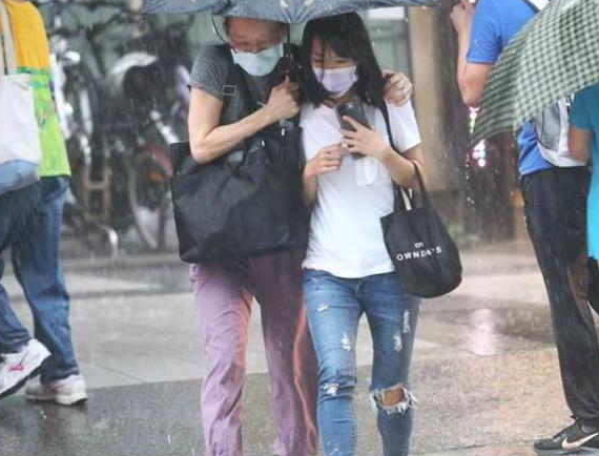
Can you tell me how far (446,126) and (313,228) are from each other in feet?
65.5

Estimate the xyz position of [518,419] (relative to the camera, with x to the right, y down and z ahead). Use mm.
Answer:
(944, 826, 16390)

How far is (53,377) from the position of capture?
59.4ft

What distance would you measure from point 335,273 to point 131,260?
18899 mm

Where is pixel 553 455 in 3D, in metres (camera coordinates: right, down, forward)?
(0.99, 0.89, 14.87)

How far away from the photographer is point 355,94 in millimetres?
12723

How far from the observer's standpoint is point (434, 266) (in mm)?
12444

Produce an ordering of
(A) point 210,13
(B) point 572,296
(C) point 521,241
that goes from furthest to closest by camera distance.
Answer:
(C) point 521,241 → (B) point 572,296 → (A) point 210,13

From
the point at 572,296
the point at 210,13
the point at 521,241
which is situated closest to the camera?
the point at 210,13

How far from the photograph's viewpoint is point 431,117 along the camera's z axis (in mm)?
32738

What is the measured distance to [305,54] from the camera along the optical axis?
1271cm

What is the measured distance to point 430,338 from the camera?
68.7ft

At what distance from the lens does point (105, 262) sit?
31.3 meters

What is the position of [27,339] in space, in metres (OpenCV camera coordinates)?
(-1.25, 0.51, 17.46)

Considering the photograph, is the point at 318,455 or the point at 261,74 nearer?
the point at 261,74

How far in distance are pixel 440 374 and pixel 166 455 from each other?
301 cm

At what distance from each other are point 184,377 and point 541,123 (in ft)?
18.5

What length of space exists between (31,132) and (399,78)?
4329 mm

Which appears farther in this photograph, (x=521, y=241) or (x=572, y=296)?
(x=521, y=241)

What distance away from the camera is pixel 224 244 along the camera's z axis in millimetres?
12604

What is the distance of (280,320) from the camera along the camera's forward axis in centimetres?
1332

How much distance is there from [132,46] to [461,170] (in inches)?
136
